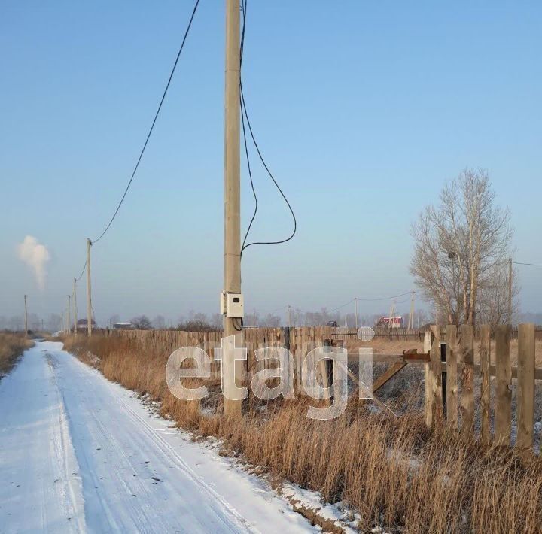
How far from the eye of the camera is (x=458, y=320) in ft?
105

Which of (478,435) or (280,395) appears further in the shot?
(280,395)

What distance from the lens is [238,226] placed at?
7.60 m

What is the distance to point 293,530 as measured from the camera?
3.82 m

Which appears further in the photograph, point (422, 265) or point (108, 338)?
point (422, 265)

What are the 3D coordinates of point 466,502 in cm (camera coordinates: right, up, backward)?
(151, -183, -384)

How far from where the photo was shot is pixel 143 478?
5199 mm

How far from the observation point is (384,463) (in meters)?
4.30

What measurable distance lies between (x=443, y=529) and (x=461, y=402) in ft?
7.83

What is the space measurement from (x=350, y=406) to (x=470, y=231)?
27.1 m

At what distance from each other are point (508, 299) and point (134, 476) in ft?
107

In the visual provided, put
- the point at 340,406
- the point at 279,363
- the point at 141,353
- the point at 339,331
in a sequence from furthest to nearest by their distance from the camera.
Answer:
the point at 339,331 > the point at 141,353 > the point at 279,363 > the point at 340,406

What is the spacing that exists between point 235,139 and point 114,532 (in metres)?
5.70

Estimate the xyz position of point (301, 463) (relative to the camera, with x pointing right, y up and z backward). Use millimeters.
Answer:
(299, -1928, -4852)

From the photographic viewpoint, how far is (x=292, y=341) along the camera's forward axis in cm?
897

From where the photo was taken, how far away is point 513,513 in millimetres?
3314

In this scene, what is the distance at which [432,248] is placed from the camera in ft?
108

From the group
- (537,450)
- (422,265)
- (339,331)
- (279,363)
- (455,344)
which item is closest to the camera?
(537,450)

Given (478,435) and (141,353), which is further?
(141,353)

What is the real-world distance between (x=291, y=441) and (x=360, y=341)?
1028 inches

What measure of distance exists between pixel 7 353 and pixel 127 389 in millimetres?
18487

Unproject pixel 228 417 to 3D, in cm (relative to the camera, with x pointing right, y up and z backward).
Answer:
(-60, -214, -704)

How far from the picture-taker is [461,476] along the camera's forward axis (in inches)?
161
